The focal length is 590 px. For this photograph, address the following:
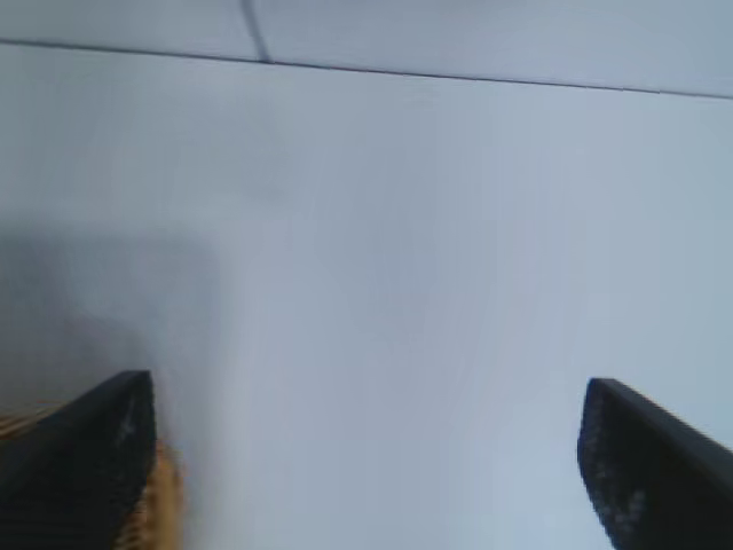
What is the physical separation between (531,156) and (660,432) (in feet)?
0.934

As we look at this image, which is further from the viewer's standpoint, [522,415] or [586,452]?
[522,415]

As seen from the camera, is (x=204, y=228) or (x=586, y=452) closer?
(x=586, y=452)

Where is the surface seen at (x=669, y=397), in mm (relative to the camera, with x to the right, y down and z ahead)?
(176, 80, 349)

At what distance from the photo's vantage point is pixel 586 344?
34.8 cm

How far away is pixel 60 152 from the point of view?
1.124ft

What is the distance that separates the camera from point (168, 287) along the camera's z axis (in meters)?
0.337

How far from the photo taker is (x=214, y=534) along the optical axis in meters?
0.325

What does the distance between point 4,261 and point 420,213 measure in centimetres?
23.9

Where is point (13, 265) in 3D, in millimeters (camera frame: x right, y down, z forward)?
(-201, 2, 334)

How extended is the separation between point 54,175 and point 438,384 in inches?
9.91

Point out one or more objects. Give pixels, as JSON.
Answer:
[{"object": "basket", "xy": [160, 504]}]

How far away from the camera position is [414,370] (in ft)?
1.118

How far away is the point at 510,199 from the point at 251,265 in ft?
0.523

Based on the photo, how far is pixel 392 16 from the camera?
307mm

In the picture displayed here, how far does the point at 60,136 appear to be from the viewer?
344 mm

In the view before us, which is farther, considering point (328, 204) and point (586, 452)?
point (328, 204)

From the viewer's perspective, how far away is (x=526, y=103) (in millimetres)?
364
